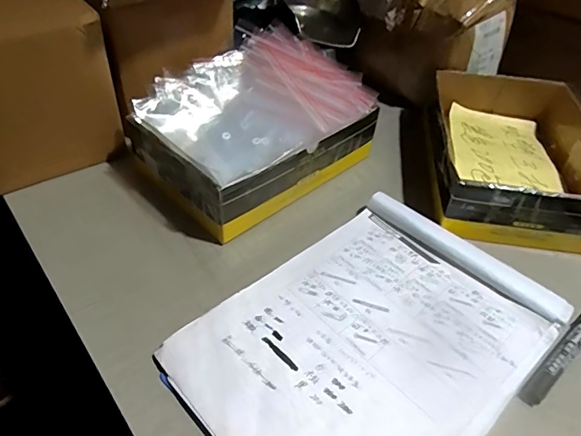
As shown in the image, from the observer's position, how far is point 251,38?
0.601m

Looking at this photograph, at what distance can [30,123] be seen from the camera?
0.480 metres

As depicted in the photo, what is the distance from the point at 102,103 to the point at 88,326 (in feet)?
0.820

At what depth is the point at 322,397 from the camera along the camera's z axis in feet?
1.182

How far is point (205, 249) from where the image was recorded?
477mm

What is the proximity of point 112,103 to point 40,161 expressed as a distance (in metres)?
0.105

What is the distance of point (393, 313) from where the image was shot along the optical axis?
16.68 inches

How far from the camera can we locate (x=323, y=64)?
22.26 inches

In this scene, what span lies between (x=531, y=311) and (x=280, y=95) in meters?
0.360

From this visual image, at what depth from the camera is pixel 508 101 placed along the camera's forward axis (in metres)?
0.645

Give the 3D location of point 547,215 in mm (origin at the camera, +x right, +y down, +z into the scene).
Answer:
(259, -2, 468)

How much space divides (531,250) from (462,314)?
0.143 m

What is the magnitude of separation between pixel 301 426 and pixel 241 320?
0.342ft

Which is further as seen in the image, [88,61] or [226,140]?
[226,140]

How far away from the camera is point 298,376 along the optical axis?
14.65 inches

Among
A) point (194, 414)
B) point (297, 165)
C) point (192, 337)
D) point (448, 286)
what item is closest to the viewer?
point (194, 414)

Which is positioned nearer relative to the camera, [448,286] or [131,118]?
[448,286]

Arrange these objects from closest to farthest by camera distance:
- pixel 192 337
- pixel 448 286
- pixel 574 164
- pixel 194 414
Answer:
pixel 194 414 < pixel 192 337 < pixel 448 286 < pixel 574 164

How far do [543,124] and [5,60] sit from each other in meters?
0.646

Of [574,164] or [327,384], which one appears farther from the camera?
[574,164]

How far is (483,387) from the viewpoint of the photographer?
1.219ft

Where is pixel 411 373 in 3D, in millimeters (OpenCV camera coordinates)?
(100, 130, 380)

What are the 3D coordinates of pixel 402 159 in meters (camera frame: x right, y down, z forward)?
(0.147, -0.076, 0.609)
